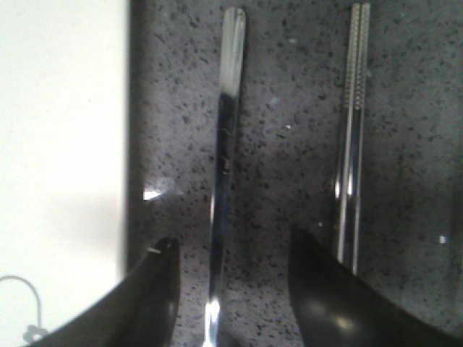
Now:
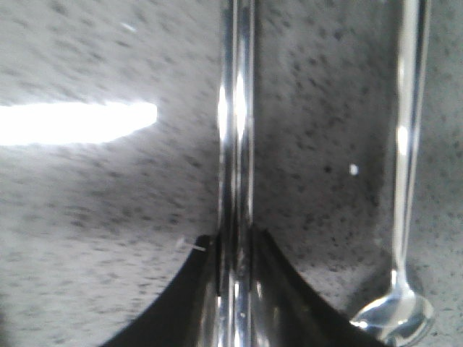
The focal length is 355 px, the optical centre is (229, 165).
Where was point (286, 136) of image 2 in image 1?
[390, 208]
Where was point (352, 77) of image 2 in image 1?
[440, 169]
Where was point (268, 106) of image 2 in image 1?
[377, 185]
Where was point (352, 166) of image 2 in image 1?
[441, 237]
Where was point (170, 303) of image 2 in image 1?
on the gripper
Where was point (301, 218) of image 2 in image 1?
[398, 277]
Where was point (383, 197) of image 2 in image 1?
out of view
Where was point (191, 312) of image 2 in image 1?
on the gripper
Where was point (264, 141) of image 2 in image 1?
[372, 210]
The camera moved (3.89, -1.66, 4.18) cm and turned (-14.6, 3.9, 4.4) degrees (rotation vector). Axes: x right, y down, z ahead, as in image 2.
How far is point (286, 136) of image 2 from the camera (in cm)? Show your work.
Same point in image 1: (390, 208)
Lens distortion: small
With the camera's turn undone = (390, 208) rotated by (14.6, -3.9, -4.4) degrees = (362, 106)
Shift in x = 362 - 286 = 76 px
Pixels from centre = 362 - 229 = 133 px
Depth = (focal length × move right - pixels from centre × move ahead) / shift = (355 × 3.89 - 133 × 4.18) / 76 = (1380.95 - 555.94) / 76 = 825.01 / 76 = 10.9 cm
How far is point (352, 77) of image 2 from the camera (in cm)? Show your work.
Same point in image 1: (440, 169)
Lens distortion: small
With the camera's turn undone = (440, 169) rotated by (14.6, -3.9, -4.4) degrees = (411, 63)
Shift in x = 411 - 352 = 59 px
Pixels from centre = 411 - 229 = 182 px
Depth = (focal length × move right - pixels from centre × move ahead) / shift = (355 × 3.89 - 182 × 4.18) / 59 = (1380.95 - 760.76) / 59 = 620.19 / 59 = 10.5 cm
